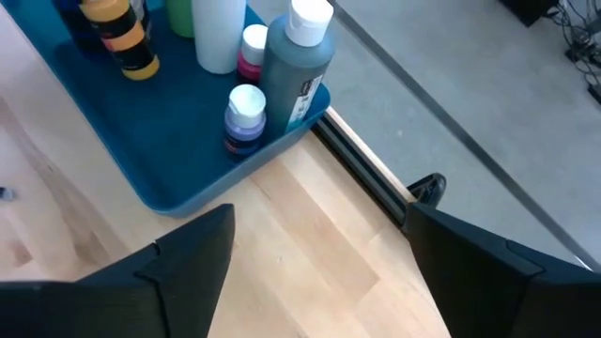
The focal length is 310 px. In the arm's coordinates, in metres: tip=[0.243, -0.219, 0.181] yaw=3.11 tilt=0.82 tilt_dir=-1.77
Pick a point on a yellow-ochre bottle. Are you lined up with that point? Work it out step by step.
Yellow-ochre bottle: pixel (126, 29)
Spot straight below the gripper: (271, 275)
Gap right in the image ≈ -0.133 m
Gap up in the image ≈ 0.168 m
Image right, in the arm's axes = (cos(yaw), sin(yaw)) = (cos(3.11), sin(3.11)) = (-1.000, 0.032)
Image up, in the arm's axes = (-sin(yaw), cos(yaw)) = (-0.032, -1.000)
Move = gap right * image right + gap up * image up = -0.133 * (-1.000, 0.032) + 0.168 * (-0.032, -1.000) = (0.128, -0.172) m
New position = tip + move = (0.243, -0.219) + (0.128, -0.172) = (0.371, -0.391) m
Length of the move = sqrt(0.128^2 + (-0.172)^2) = 0.214 m
Lined up (within 0.02 m)? 0.214 >= 0.02, so no
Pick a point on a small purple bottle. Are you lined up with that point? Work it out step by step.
Small purple bottle: pixel (245, 112)
Spot straight below the gripper: (271, 275)
Gap right in the image ≈ -0.035 m
Gap up in the image ≈ 0.101 m
Image right, in the arm's axes = (cos(yaw), sin(yaw)) = (cos(3.11), sin(3.11)) = (-1.000, 0.032)
Image up, in the arm's axes = (-sin(yaw), cos(yaw)) = (-0.032, -1.000)
Move = gap right * image right + gap up * image up = -0.035 * (-1.000, 0.032) + 0.101 * (-0.032, -1.000) = (0.032, -0.102) m
New position = tip + move = (0.243, -0.219) + (0.032, -0.102) = (0.275, -0.321) m
Length of the move = sqrt(0.032^2 + (-0.102)^2) = 0.107 m
Lined up (within 0.02 m)? 0.107 >= 0.02, so no
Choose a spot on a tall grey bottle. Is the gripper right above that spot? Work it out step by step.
Tall grey bottle: pixel (299, 46)
Spot straight below the gripper: (271, 275)
Gap right in the image ≈ -0.003 m
Gap up in the image ≈ 0.129 m
Image right, in the arm's axes = (cos(yaw), sin(yaw)) = (cos(3.11), sin(3.11)) = (-1.000, 0.032)
Image up, in the arm's axes = (-sin(yaw), cos(yaw)) = (-0.032, -1.000)
Move = gap right * image right + gap up * image up = -0.003 * (-1.000, 0.032) + 0.129 * (-0.032, -1.000) = (-0.001, -0.129) m
New position = tip + move = (0.243, -0.219) + (-0.001, -0.129) = (0.242, -0.348) m
Length of the move = sqrt((-0.001)^2 + (-0.129)^2) = 0.129 m
Lined up (within 0.02 m)? 0.129 >= 0.02, so no
